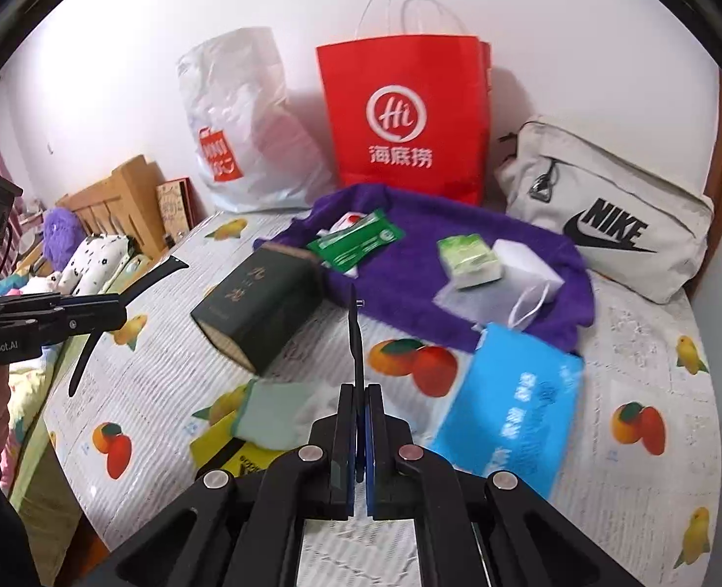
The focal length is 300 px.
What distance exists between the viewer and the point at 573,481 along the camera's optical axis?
0.527 ft

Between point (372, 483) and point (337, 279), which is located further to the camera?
point (337, 279)

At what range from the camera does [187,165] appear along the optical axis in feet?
2.361

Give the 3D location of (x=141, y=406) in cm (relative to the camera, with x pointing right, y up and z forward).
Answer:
(-24.4, -11.9, 25.1)

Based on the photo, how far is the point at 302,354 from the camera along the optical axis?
0.287 m

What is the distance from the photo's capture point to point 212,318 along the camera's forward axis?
0.249 metres

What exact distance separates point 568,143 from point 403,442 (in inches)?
16.23

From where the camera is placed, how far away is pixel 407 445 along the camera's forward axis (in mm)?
80

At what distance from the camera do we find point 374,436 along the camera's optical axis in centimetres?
8.5

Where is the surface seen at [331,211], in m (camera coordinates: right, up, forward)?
(-0.042, 0.118, 0.423)

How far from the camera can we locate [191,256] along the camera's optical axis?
450 mm

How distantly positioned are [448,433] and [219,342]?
218 mm

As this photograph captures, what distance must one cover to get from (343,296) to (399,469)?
247mm

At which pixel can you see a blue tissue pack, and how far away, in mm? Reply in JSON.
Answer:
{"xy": [510, 409], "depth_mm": 164}

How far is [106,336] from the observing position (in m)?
0.333

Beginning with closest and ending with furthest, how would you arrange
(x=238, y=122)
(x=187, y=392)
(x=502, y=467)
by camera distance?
(x=502, y=467), (x=187, y=392), (x=238, y=122)

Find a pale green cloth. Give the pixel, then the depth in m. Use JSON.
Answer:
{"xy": [275, 409], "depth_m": 0.228}

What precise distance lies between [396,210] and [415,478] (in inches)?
16.54
